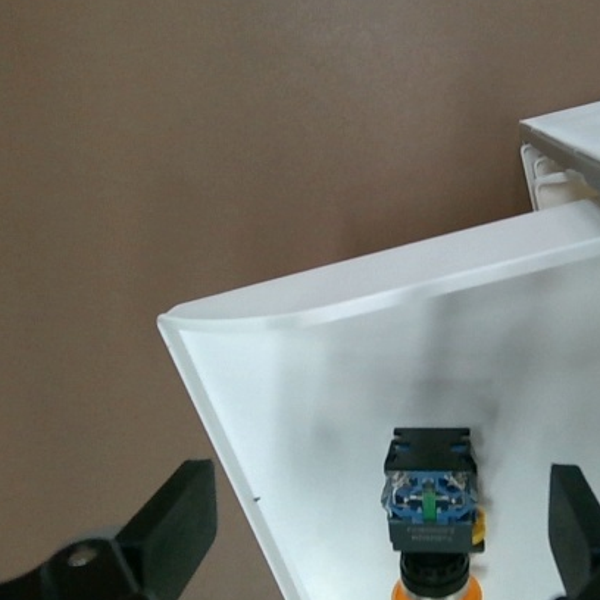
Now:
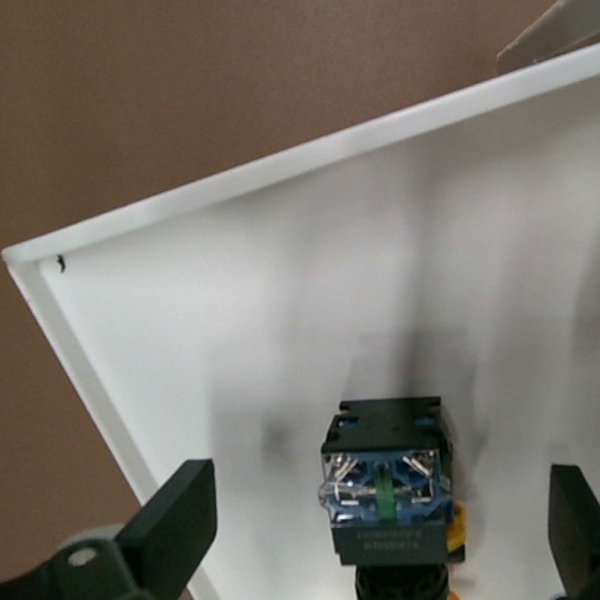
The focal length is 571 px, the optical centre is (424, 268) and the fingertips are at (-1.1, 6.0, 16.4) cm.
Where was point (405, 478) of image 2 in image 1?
[444, 490]
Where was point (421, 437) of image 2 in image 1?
[457, 461]
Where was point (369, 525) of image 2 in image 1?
[416, 523]
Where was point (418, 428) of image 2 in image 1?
[454, 454]
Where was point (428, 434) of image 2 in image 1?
[462, 459]
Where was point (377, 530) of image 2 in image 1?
[422, 526]
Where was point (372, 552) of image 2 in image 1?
[417, 542]
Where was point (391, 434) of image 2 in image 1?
[435, 458]
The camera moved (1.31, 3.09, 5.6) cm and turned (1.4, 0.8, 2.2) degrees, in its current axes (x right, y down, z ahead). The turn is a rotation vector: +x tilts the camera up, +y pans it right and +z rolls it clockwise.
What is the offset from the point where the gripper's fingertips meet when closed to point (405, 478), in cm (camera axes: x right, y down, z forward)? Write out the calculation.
Same point in image 1: (444, 490)
Lens distortion: small
Corrected for the turn = (444, 490) rotated by (-1.4, -0.8, -2.2) degrees = (445, 505)
Parallax in x = 445 - 405 = 40 px
Pixels from centre = 445 - 424 = 21 px
Depth = (focal length * move right - pixels from centre * move ahead) / parallax = (571 * 1.31 - 21 * 5.6) / 40 = (748.01 - 117.6) / 40 = 630.41 / 40 = 15.8 cm
Right of the camera = (x - centre x) * depth / focal length = (405 - 424) * 15.8 / 571 = -0.5 cm
Down from the camera = (y - centre y) * depth / focal length = (478 - 268) * 15.8 / 571 = 5.8 cm
Offset = (right, down, depth) - fingertips = (-0.5, 5.8, 15.8) - (-1.1, 6.0, 16.4) = (0.6, -0.2, -0.6) cm
Between the fingers? yes
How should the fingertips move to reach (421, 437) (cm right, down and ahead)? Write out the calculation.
Same point in image 1: (457, 461)
Lens distortion: small
Corrected for the turn = (457, 461) rotated by (-1.4, -0.8, -2.2) degrees = (457, 475)
Parallax in y = 475 - 437 = 38 px
Pixels from centre = 475 - 268 = 207 px
Depth = (focal length * move down - pixels from centre * move ahead) / parallax = (571 * 3.09 - 207 * 5.6) / 38 = (1764.39 - 1159.2) / 38 = 605.19 / 38 = 15.9 cm
Right of the camera = (x - centre x) * depth / focal length = (421 - 424) * 15.9 / 571 = -0.1 cm
Down from the camera = (y - centre y) * depth / focal length = (437 - 268) * 15.9 / 571 = 4.7 cm
Offset = (right, down, depth) - fingertips = (-0.1, 4.7, 15.9) - (-1.1, 6.0, 16.4) = (1.0, -1.3, -0.5) cm
Between the fingers? maybe
